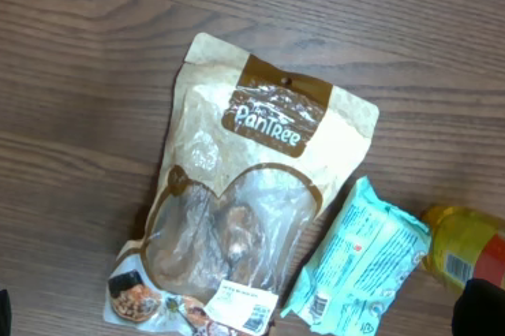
- Up or down: where is the brown snack bag seen at (x=270, y=130) in the image relative to the teal packet?
a: up
b: down
- a
- What horizontal direction, left or right, takes the teal packet to the brown snack bag seen at (x=270, y=130) in this picture?
a: left
b: right
- a
